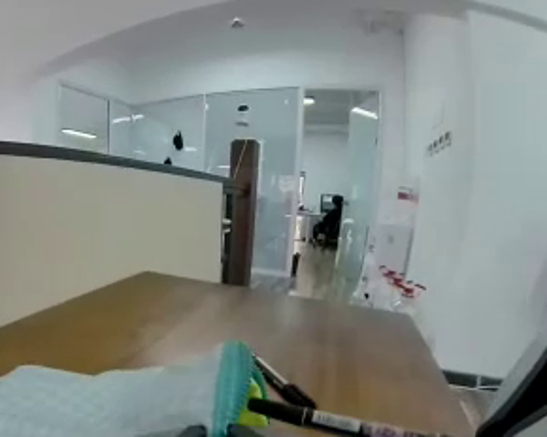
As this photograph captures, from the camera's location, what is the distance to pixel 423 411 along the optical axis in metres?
0.235

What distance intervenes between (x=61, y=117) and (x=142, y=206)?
127.96 inches

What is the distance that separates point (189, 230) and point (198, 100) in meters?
3.301

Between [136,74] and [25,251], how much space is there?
13.852 ft

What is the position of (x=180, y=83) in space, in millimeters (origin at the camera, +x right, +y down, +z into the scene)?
(-1156, -1828, 3620)

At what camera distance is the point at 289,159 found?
3.579 m

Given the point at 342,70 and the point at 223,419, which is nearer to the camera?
the point at 223,419

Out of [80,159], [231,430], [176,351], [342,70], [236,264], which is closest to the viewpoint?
[231,430]

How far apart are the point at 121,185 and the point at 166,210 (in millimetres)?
189

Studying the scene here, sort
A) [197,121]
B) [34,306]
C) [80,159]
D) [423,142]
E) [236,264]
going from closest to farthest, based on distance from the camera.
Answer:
[34,306]
[80,159]
[236,264]
[423,142]
[197,121]

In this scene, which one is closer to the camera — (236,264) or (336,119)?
(236,264)

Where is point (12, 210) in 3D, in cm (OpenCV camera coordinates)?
(-37.6, -3.4, 31.9)

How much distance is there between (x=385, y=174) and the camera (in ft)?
10.144

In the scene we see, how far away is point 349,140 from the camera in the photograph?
11.892ft

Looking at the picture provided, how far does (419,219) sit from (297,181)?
1.606 metres

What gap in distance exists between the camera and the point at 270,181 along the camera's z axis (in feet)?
11.909

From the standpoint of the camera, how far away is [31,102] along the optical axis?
2.314m

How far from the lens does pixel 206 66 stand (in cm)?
353.2

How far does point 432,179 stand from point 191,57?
316.1 centimetres

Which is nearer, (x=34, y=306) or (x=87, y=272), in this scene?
(x=34, y=306)

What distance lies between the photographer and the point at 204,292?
20.90 inches

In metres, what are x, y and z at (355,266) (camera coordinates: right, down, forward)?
(1.059, 0.586, 3.631)

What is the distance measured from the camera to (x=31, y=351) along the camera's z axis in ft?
0.795
